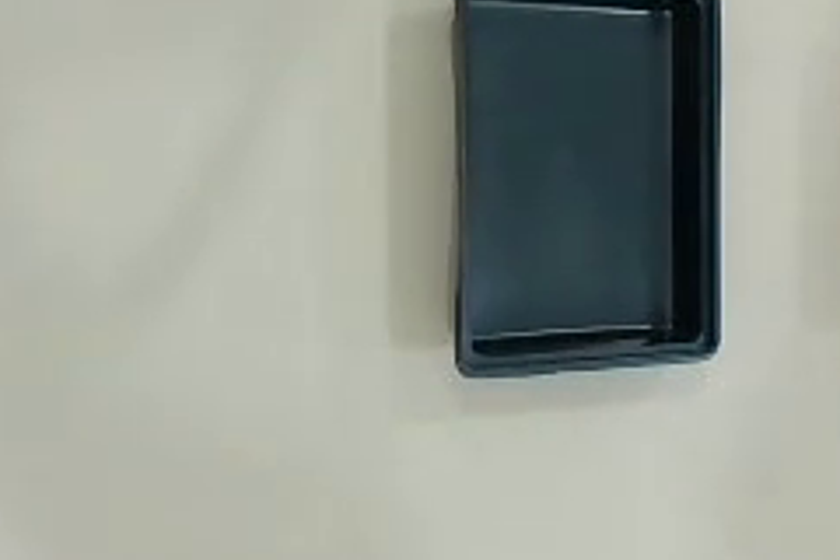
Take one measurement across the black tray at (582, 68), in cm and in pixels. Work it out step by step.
True size ≈ 12.7 cm
Edges: (460, 168), (715, 168)
Size in the image = 715 - 460 = 255 px
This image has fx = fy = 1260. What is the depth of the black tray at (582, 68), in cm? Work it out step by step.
Distance from the camera = focal length · true size / size in the image = 1260 · 12.7 / 255 = 62.8 cm
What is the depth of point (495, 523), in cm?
62.4
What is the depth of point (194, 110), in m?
0.537
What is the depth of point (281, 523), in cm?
58.0
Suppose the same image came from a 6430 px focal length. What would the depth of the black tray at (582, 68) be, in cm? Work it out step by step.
Distance from the camera = focal length · true size / size in the image = 6430 · 12.7 / 255 = 320.2 cm
